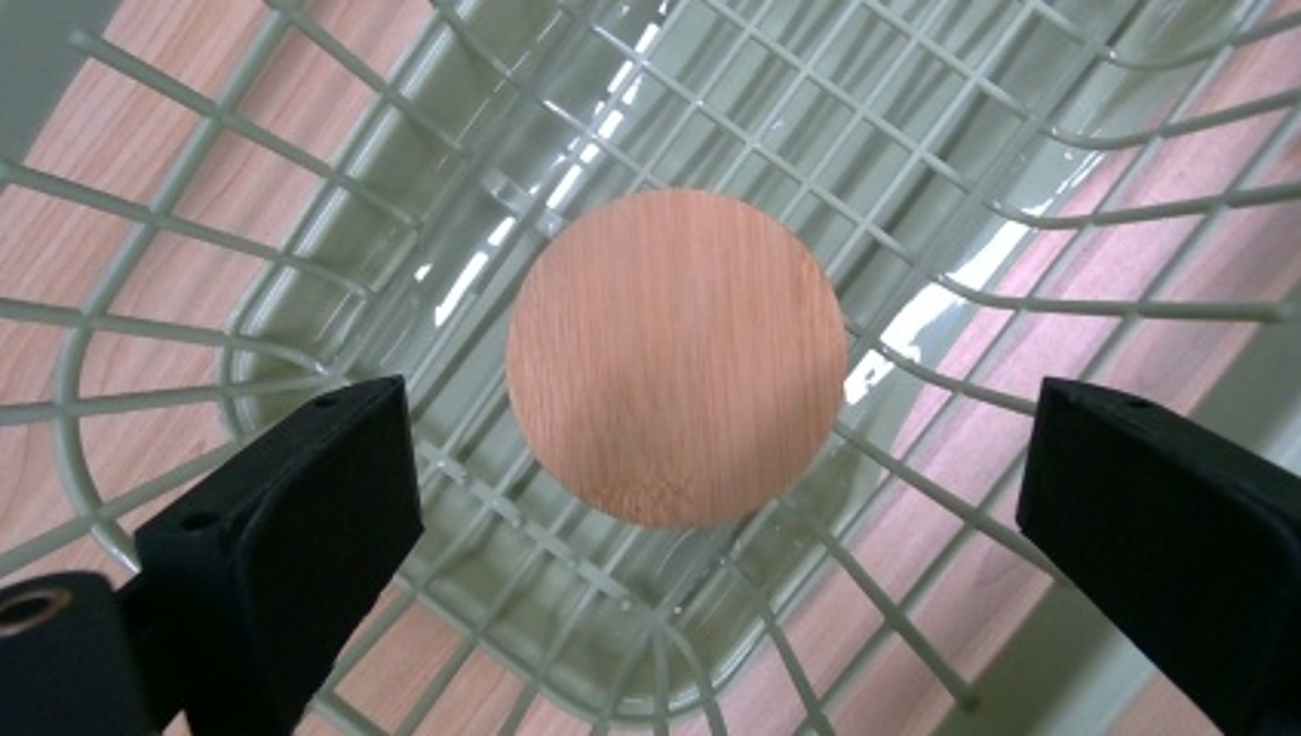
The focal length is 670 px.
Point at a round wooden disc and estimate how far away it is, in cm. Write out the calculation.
Pixel: (676, 345)
Edge pixels: (507, 358), (845, 358)
Span in the image = 845 − 507 = 338 px
Actual span ≈ 6.7 cm
Distance from the camera = focal length × actual span / span in the image = 670 × 6.7 / 338 = 13.3 cm
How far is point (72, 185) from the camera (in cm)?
14.0
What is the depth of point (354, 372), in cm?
24.0
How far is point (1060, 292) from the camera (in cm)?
25.3
